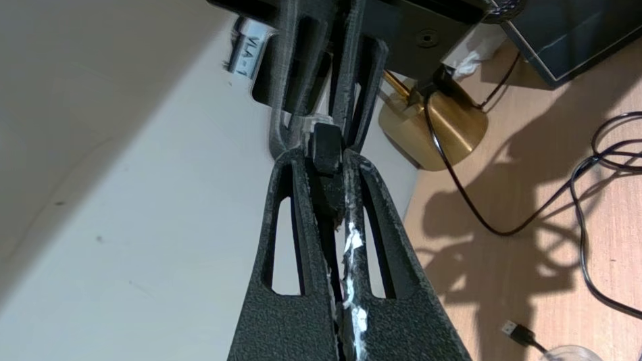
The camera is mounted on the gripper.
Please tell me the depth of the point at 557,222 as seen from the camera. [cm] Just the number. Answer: 47.3
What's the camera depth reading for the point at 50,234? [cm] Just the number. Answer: 36.0
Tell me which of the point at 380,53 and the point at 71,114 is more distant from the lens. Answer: point at 71,114
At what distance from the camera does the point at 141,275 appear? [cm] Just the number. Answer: 40.0
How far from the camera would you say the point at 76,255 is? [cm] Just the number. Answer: 36.8
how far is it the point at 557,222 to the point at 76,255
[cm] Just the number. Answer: 47.0
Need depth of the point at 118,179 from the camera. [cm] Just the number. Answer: 41.3
